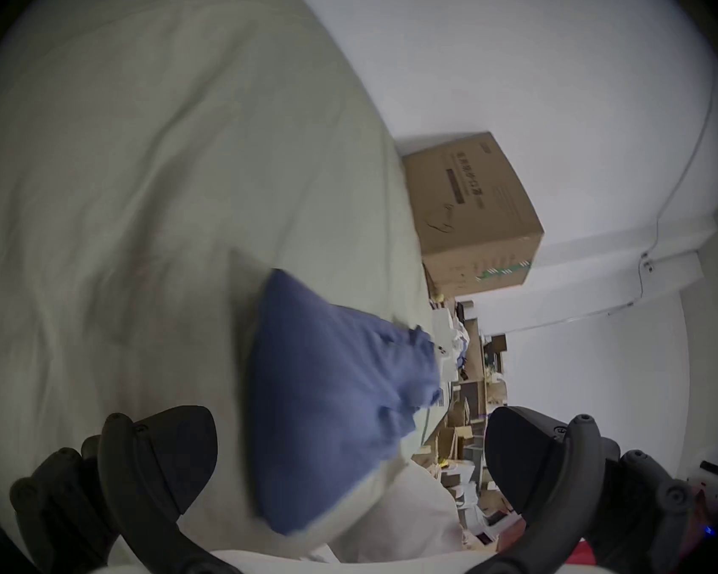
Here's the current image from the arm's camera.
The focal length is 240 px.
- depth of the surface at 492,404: 212.5 cm
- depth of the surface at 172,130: 9.7 cm
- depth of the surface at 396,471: 31.0 cm
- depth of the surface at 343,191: 31.1 cm
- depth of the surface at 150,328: 8.1 cm
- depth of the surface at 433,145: 104.9 cm
